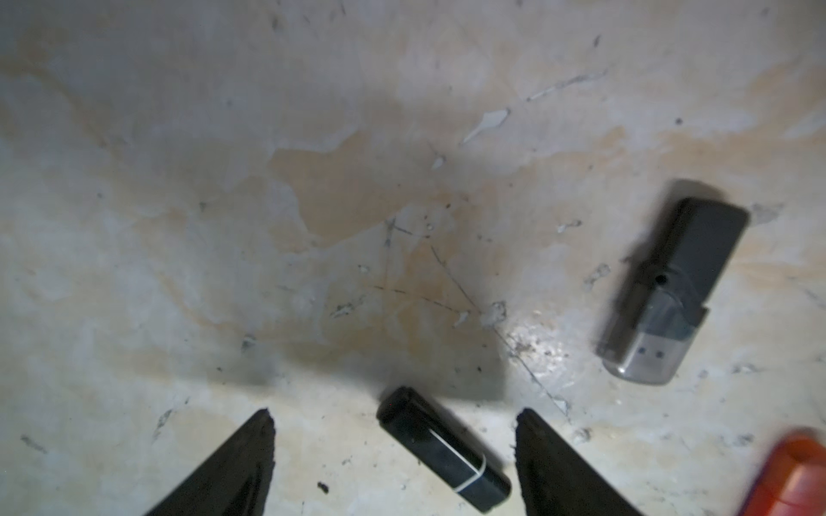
To land the fingertips on the black flash drive located at column 661, row 316, translate the gripper 75 mm right, 35 mm up and 6 mm forward.
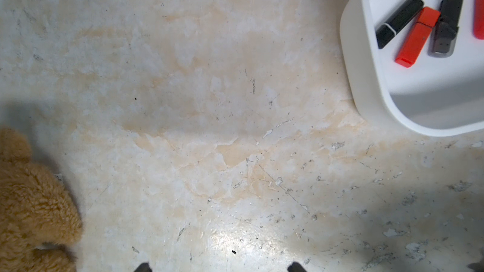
To land the fingertips on the black flash drive located at column 446, row 28, translate the gripper 227 mm right, 105 mm up and 180 mm forward.
